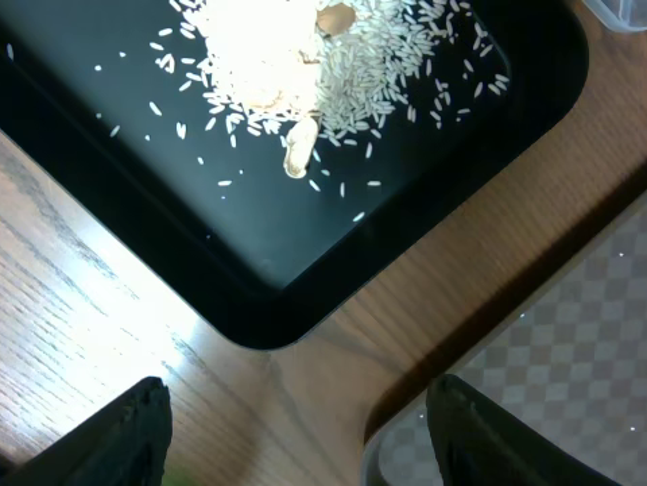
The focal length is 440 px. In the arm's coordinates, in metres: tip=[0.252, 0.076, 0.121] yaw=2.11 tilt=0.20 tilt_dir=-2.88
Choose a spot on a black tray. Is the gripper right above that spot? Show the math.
Black tray: pixel (263, 254)
Where the gripper would land: (280, 243)
Gap right in the picture ≈ -0.008 m
Gap up in the picture ≈ -0.006 m
Picture right, in the arm's axes = (cos(yaw), sin(yaw)) = (cos(2.11), sin(2.11)) = (-0.513, 0.858)
Picture up, in the arm's axes = (-sin(yaw), cos(yaw)) = (-0.858, -0.513)
Move = gap right × picture right + gap up × picture up = -0.008 × (-0.513, 0.858) + (-0.006) × (-0.858, -0.513) = (0.009, -0.004) m
Target = tip + move = (0.252, 0.076) + (0.009, -0.004) = (0.261, 0.072) m
Distance to move = √(0.009² + (-0.004)²) = 0.010 m
Lined up (within 0.02 m)? 0.010 < 0.02, so yes
